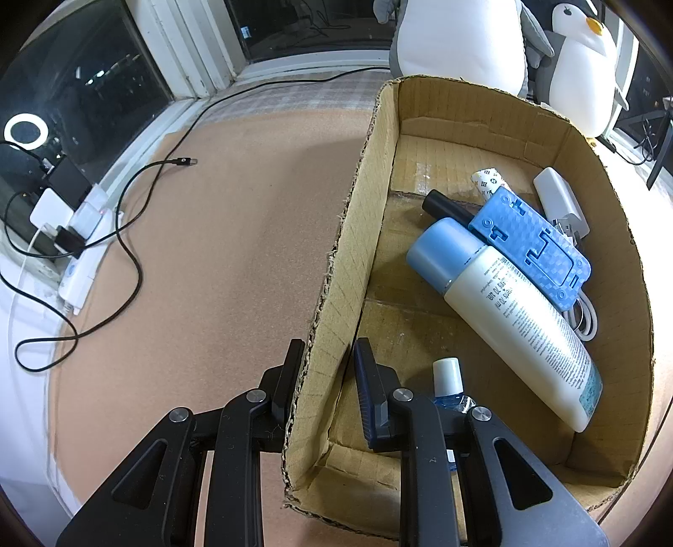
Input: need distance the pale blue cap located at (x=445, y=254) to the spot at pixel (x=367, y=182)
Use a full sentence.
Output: A string stretched from the pale blue cap located at (x=445, y=254) to the spot at pixel (x=367, y=182) would measure 2.1 inches.
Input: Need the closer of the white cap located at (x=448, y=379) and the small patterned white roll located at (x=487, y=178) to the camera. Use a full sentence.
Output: In the comparison between the white cap located at (x=448, y=379) and the small patterned white roll located at (x=487, y=178), the closer to the camera is the white cap.
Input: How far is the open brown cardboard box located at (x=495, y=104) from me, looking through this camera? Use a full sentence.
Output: The distance between the camera and the open brown cardboard box located at (x=495, y=104) comes out to 5.6 inches.
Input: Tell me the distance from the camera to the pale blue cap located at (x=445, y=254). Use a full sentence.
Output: The pale blue cap located at (x=445, y=254) lies at roughly 4.7 inches from the camera.
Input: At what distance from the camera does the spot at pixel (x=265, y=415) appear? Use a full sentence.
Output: The camera is separated from the spot at pixel (x=265, y=415) by 2.9 inches.
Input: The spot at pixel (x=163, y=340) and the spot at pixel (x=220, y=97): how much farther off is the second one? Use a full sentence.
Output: The distance from the camera to the spot at pixel (x=220, y=97) exceeds that to the spot at pixel (x=163, y=340) by 7.4 inches.
